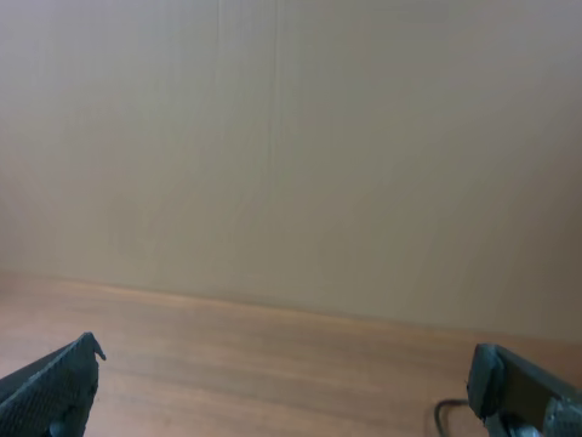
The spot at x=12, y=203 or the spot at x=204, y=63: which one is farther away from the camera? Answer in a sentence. Between the spot at x=12, y=203 and the spot at x=204, y=63, the more distant from the lens is the spot at x=12, y=203.
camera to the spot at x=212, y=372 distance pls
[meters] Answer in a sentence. Measured from the camera, the spot at x=212, y=372 is 0.524 m away.
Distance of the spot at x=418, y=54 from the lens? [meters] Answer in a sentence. Measured from the camera, the spot at x=418, y=54 is 0.552 m away.
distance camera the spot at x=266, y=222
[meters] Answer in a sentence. The spot at x=266, y=222 sits 0.667 m from the camera.
